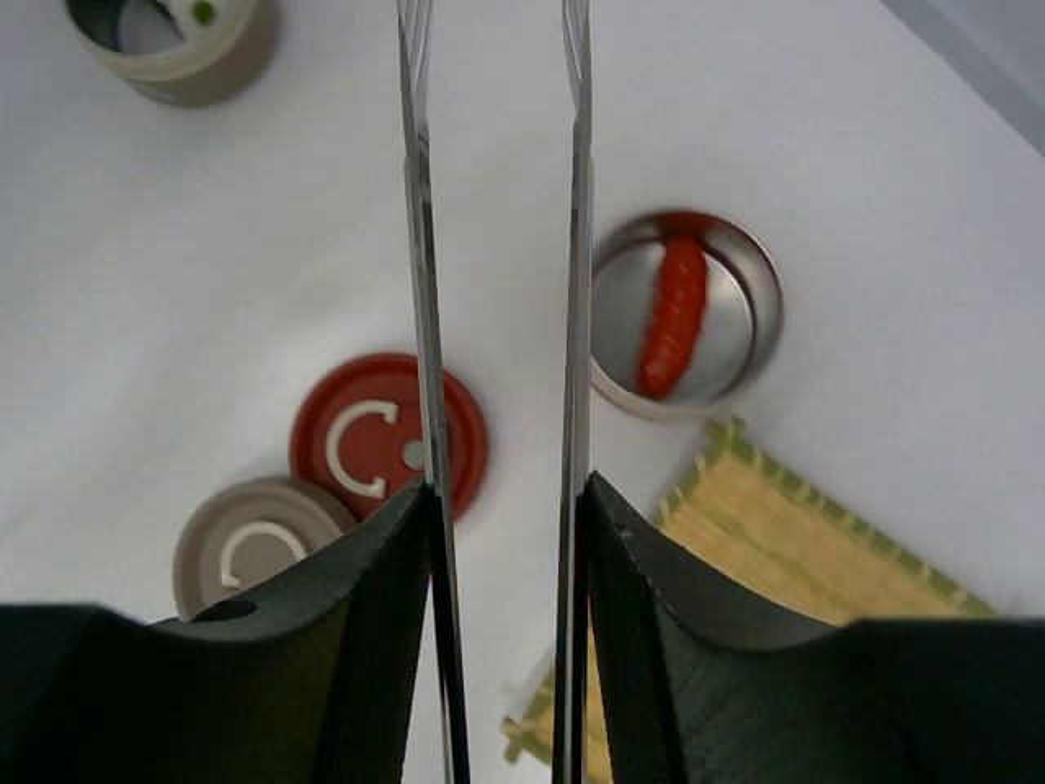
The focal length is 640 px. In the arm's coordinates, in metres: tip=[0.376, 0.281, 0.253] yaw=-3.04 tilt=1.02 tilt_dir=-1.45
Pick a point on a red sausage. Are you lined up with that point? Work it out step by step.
Red sausage: pixel (680, 302)
Where the gripper would land if lowered straight down: (524, 491)
Error right in the image ≈ 0.087 m
Error up in the image ≈ 0.102 m
Image right, in the arm's axes = (cos(yaw), sin(yaw)) = (cos(-3.04), sin(-3.04)) = (-0.995, -0.101)
Image up, in the arm's axes = (-sin(yaw), cos(yaw)) = (0.101, -0.995)
Move = error right × image right + error up × image up = 0.087 × (-0.995, -0.101) + 0.102 × (0.101, -0.995) = (-0.076, -0.110) m
Goal = tip + move = (0.376, 0.281) + (-0.076, -0.110) = (0.300, 0.171) m
Length of the move = √((-0.076)² + (-0.110)²) = 0.134 m
Lined up (within 0.02 m)? 0.134 ≥ 0.02, so no
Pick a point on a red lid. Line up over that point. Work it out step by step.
Red lid: pixel (356, 440)
Where the gripper would land if lowered straight down: (524, 491)
Error right in the image ≈ -0.098 m
Error up in the image ≈ 0.029 m
Image right, in the arm's axes = (cos(yaw), sin(yaw)) = (cos(-3.04), sin(-3.04)) = (-0.995, -0.101)
Image up, in the arm's axes = (-sin(yaw), cos(yaw)) = (0.101, -0.995)
Move = error right × image right + error up × image up = -0.098 × (-0.995, -0.101) + 0.029 × (0.101, -0.995) = (0.100, -0.019) m
Goal = tip + move = (0.376, 0.281) + (0.100, -0.019) = (0.476, 0.262) m
Length of the move = √(0.100² + (-0.019)²) = 0.102 m
Lined up already (within 0.02 m)? 0.102 ≥ 0.02, so no
